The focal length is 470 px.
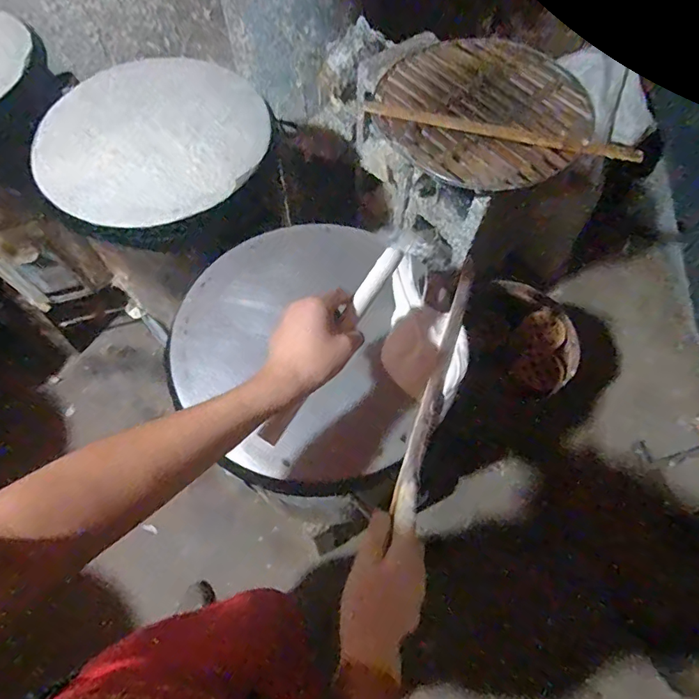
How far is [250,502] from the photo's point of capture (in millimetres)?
1266

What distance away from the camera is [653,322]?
1.614 metres

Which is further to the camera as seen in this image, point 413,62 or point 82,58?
point 82,58

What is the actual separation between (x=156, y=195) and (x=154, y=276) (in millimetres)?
274

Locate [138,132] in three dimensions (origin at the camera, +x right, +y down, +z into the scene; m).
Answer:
(-0.341, -0.351, 0.760)

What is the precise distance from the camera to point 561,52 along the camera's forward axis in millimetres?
1317

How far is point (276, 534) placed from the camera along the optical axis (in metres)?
1.241

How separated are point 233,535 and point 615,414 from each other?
1.337 metres

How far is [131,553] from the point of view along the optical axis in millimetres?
1184

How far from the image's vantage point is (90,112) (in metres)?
0.789

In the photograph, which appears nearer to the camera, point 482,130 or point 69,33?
point 482,130

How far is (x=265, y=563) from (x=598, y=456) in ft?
3.418

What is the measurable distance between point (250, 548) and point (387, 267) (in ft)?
3.254

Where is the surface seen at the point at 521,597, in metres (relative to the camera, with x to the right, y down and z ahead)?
(0.460, 0.664, 1.257)

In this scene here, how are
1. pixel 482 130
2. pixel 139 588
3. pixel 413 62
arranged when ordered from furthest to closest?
pixel 139 588 > pixel 413 62 > pixel 482 130

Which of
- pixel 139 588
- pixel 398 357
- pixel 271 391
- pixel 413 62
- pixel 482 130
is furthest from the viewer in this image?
pixel 139 588

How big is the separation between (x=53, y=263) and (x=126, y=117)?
44.6 cm

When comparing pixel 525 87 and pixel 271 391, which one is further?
pixel 525 87

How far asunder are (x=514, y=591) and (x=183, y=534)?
89.8cm

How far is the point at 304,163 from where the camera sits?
1.177 meters

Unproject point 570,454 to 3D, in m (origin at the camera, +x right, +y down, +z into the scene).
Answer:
(0.705, 0.336, 1.502)

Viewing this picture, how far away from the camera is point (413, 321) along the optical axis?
60.7 cm

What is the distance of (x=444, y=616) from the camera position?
1.312 metres
